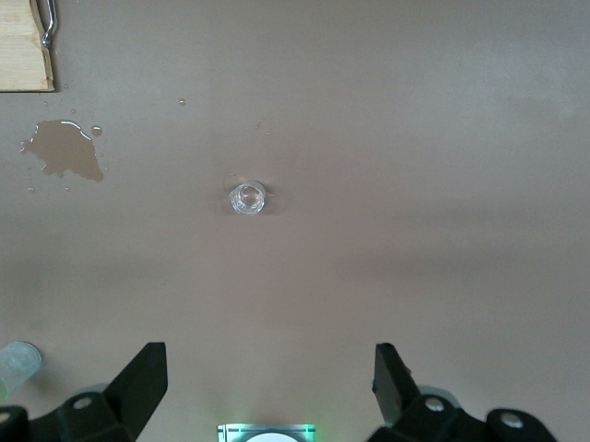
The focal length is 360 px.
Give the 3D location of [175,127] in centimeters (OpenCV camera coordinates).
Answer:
(-19.4, -15.2, 56.6)

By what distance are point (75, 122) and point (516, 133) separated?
2.330 ft

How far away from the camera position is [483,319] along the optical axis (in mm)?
658

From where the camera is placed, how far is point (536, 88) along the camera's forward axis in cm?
55.7

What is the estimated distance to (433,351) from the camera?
675mm

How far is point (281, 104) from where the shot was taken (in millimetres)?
559

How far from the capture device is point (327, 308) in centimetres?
64.9

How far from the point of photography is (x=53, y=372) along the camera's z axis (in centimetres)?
67.9

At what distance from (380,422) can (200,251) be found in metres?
0.497

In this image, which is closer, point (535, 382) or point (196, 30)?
point (196, 30)

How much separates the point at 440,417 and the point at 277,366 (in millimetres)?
629

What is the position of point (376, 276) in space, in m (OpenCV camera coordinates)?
(0.141, 0.096, 0.635)

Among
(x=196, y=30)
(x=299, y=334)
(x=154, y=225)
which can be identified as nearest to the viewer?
(x=196, y=30)

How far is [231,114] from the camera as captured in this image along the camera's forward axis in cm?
56.2

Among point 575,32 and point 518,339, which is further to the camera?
point 518,339

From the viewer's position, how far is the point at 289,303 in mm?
647

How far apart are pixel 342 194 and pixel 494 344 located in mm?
417

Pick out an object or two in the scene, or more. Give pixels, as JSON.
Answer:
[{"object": "glass", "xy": [247, 198]}]
